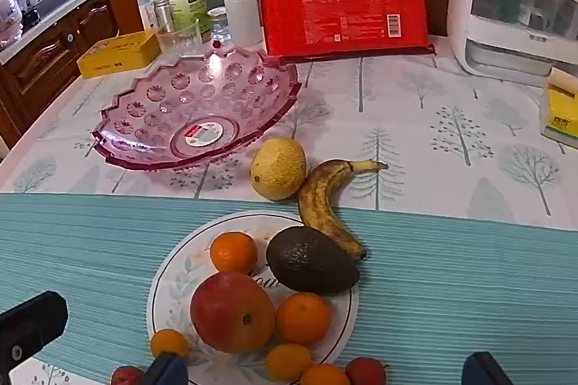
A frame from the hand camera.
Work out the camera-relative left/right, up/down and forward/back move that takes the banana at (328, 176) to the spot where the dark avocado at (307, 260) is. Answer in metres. 0.018 m left, 0.087 m down, 0.074 m back
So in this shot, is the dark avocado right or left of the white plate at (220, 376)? right
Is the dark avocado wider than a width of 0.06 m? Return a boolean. true
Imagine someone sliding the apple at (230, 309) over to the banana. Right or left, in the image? right
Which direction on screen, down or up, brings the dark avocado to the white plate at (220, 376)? down
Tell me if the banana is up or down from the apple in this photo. up
